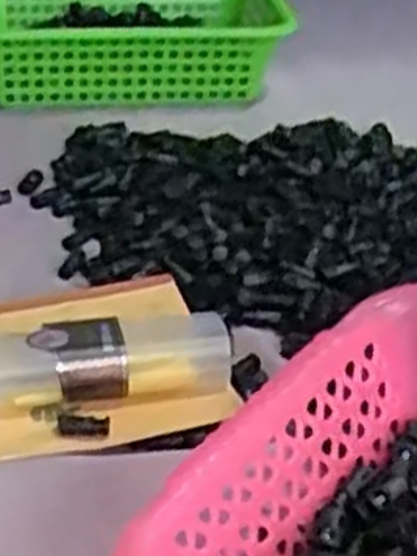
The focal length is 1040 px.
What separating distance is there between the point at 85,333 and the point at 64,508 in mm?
115

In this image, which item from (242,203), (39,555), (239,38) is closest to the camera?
(39,555)

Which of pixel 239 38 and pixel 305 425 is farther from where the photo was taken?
pixel 239 38

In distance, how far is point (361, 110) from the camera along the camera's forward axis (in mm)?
1082

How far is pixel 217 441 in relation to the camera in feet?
1.379

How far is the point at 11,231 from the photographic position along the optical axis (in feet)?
2.517

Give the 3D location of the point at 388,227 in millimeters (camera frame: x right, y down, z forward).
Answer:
(122, -34, 736)

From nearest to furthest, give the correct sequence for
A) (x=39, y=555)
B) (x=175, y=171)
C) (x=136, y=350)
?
(x=39, y=555)
(x=136, y=350)
(x=175, y=171)

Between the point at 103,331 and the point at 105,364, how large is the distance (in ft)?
0.081

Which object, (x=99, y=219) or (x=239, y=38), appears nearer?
(x=99, y=219)

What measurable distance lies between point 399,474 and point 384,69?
0.803 meters

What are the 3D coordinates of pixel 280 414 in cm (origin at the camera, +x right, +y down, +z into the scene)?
(3.0, 5.7, 43.4)

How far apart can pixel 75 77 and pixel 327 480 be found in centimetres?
56.8

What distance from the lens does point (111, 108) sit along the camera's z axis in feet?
3.125

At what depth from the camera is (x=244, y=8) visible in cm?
110.3

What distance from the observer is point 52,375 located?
21.67 inches

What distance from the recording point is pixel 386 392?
480mm

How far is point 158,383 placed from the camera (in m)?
0.564

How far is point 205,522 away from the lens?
0.402 metres

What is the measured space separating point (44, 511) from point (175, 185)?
354 mm

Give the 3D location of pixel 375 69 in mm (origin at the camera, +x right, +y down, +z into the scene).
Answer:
(179, -225, 1177)

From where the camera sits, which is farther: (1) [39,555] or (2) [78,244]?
(2) [78,244]

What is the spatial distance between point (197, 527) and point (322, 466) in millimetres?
75
